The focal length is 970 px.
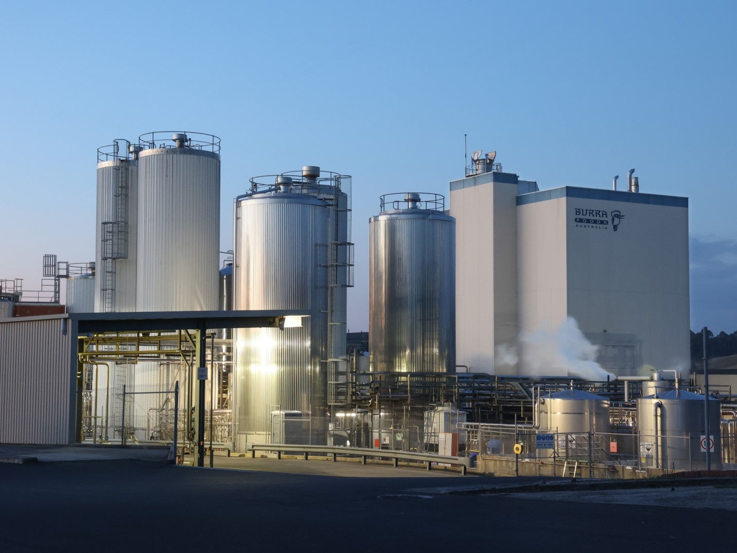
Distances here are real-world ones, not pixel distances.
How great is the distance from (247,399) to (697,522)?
26.0 meters

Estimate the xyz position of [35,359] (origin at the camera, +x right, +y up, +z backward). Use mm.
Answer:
(-9548, -2385, -27737)

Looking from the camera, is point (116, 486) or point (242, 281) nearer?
point (116, 486)

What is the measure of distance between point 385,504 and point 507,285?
4670 centimetres

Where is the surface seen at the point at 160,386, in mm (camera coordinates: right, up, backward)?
(-9007, -4765, -42006)

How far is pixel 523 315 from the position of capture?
59.2 metres

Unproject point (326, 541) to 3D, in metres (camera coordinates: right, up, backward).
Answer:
(-0.45, -2.81, -10.25)

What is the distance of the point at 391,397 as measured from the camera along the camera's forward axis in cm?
4029

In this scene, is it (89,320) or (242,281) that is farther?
(242,281)

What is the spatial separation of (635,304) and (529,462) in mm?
29819

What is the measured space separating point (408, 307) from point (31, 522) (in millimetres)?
30557

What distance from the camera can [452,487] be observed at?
16.1 metres

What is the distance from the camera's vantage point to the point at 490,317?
59.0 meters

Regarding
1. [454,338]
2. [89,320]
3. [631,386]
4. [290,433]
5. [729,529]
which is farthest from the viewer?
[631,386]

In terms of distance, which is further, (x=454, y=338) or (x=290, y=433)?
(x=454, y=338)

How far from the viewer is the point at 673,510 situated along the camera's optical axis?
13.2 m

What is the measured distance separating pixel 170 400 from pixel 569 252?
2650 cm

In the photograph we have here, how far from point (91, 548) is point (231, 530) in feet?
5.66

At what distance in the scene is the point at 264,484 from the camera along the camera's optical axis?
54.7ft

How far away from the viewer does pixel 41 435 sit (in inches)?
1077

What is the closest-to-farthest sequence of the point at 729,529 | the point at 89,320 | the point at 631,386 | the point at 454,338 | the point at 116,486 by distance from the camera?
the point at 729,529, the point at 116,486, the point at 89,320, the point at 454,338, the point at 631,386

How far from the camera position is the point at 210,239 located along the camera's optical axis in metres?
39.9

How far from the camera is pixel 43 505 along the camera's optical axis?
1353 centimetres
